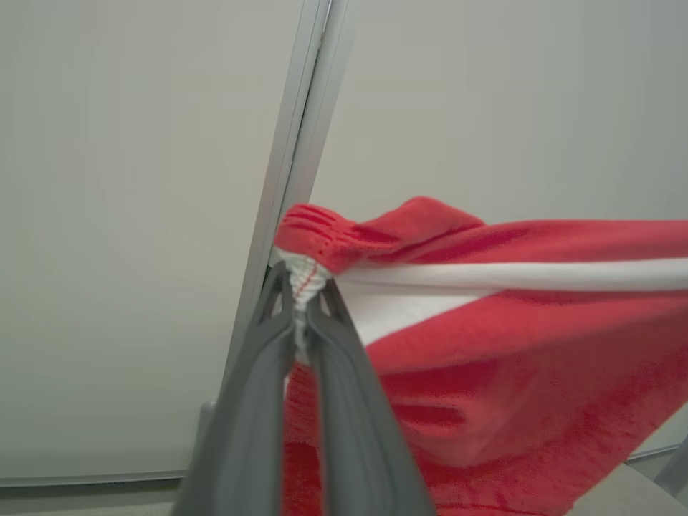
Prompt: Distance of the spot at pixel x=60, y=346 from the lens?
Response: About 44.1 centimeters.

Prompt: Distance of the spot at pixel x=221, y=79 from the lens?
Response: About 38.6 centimeters.

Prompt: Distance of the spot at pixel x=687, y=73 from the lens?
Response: About 59.2 centimeters.

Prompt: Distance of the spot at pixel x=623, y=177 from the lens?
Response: About 63.7 centimeters.

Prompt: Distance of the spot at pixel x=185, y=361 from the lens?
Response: About 51.1 centimeters.

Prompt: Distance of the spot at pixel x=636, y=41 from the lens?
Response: About 53.4 centimeters.

